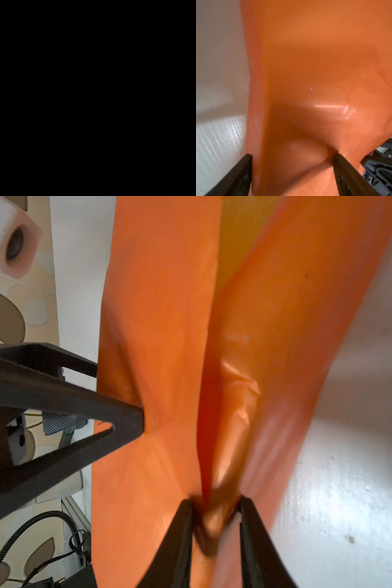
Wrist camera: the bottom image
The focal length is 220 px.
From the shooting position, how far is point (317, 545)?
0.129 metres

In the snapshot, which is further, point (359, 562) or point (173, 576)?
point (359, 562)

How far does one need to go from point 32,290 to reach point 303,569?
0.709 m

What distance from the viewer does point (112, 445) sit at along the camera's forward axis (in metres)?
0.139

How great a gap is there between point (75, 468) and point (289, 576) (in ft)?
0.400

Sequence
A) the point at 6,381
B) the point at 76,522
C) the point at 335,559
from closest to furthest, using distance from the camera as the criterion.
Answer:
the point at 6,381 → the point at 335,559 → the point at 76,522

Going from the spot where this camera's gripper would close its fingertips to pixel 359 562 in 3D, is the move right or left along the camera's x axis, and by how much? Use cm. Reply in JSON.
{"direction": "right", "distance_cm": 8.1}

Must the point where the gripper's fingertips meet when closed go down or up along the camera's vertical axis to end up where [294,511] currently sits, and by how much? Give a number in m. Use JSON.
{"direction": "down", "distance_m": 0.023}

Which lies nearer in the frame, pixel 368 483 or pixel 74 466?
pixel 368 483

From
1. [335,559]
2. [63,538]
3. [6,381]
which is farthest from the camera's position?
[63,538]

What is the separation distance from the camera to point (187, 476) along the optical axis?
0.349 feet

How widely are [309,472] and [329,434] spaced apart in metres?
0.026

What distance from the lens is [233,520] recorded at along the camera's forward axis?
0.089 meters

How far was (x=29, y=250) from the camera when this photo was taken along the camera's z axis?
12.9 cm

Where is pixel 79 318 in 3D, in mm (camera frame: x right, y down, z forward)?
(-212, -128, 423)

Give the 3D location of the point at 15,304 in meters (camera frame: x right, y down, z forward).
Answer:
(-0.414, -0.192, 0.545)

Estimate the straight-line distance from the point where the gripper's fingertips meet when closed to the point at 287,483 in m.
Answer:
0.065

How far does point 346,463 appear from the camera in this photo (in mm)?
113

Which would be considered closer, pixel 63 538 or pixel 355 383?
pixel 355 383

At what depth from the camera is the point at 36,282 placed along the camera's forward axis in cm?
56.3

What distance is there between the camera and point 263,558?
0.217ft

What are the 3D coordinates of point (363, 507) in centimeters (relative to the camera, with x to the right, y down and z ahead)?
(8.8, 5.6, 10.9)

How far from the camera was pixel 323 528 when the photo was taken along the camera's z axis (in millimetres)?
125

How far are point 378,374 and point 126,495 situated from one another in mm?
163

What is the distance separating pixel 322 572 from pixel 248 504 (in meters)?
0.092

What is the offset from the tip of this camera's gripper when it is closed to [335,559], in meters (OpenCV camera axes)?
(0.073, 0.042, 0.027)

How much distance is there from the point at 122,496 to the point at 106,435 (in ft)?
0.158
